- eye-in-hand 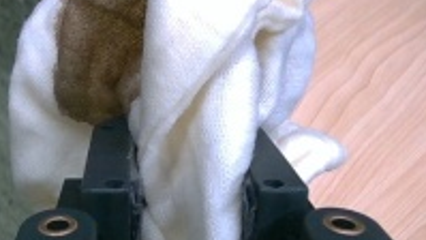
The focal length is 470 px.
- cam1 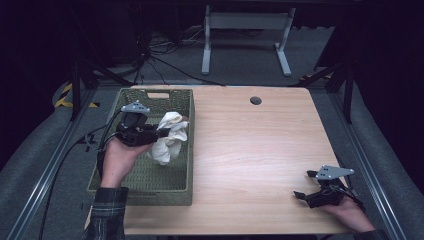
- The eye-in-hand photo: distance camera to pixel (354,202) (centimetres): 34
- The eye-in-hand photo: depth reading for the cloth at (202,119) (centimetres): 9
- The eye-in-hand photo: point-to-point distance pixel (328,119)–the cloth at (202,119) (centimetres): 31
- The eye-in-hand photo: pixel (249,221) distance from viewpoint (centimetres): 8
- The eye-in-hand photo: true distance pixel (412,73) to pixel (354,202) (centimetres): 16
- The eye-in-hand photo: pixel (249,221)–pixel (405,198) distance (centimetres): 31
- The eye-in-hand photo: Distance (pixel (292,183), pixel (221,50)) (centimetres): 3
